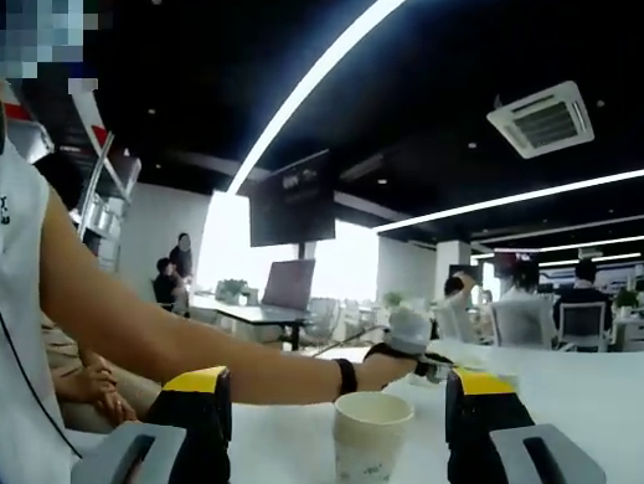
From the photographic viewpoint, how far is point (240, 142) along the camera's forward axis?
3.54 meters

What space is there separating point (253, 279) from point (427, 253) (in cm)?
445.3

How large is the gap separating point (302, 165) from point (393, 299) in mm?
4377

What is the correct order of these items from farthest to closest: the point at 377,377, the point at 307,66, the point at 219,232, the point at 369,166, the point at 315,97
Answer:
the point at 219,232 → the point at 369,166 → the point at 315,97 → the point at 307,66 → the point at 377,377

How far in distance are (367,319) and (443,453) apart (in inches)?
181.74

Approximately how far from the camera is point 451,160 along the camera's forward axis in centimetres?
341.0

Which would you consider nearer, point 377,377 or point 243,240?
point 377,377

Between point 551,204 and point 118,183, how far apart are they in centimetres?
682.5

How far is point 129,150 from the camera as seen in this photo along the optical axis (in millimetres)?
3351

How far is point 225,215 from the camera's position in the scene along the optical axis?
489.4 centimetres

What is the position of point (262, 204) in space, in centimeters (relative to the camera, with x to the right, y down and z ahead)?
(-30.8, -19.7, 132.8)

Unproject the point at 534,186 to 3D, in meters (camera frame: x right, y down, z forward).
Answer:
(3.573, -1.002, 3.317)

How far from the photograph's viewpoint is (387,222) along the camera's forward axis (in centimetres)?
581.3

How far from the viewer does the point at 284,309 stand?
3.728 ft

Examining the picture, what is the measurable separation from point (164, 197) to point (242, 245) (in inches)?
73.40

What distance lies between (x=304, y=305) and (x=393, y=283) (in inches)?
210.87

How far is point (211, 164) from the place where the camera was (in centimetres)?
388.3

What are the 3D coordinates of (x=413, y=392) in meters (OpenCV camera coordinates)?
(0.205, 0.340, 0.496)

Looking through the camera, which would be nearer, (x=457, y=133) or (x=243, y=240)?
(x=457, y=133)

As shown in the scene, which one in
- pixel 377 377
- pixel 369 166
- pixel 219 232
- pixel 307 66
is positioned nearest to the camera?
pixel 377 377

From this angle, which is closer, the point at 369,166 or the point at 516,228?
the point at 369,166

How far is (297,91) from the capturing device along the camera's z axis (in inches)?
81.75

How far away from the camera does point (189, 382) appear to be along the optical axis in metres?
0.08
